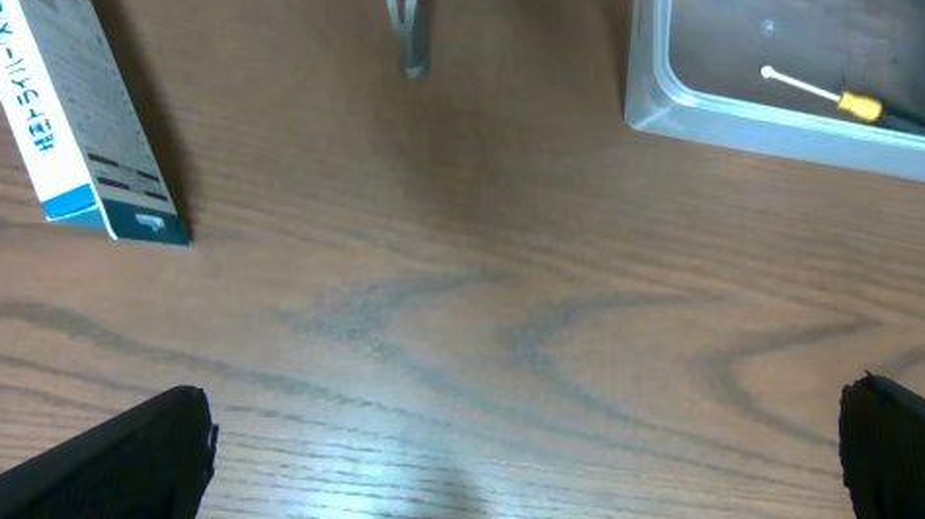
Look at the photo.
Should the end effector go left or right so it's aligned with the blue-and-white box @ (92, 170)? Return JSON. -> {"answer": "left"}
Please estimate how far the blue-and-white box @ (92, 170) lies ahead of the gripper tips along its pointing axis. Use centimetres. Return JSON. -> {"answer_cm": 16.6}
